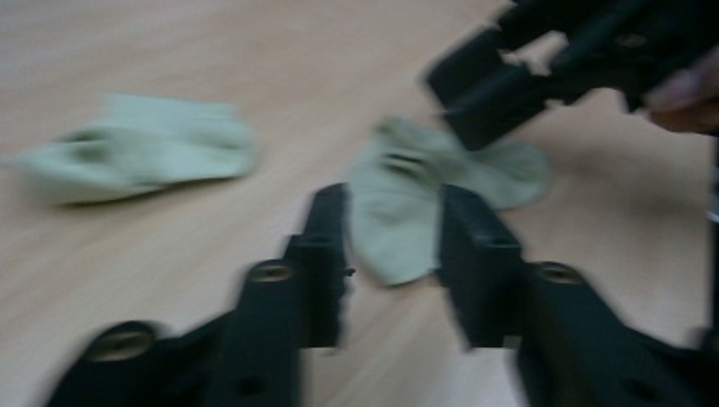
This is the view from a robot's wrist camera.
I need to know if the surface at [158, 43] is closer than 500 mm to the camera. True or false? True.
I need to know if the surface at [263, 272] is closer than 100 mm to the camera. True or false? True.
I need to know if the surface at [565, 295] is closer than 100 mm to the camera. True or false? True.
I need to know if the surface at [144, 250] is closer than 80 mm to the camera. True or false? False.
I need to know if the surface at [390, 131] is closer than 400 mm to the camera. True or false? True.
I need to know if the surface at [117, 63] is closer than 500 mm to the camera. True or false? True.
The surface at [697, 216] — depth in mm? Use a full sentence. The surface at [697, 216] has a depth from the camera of 216 mm.
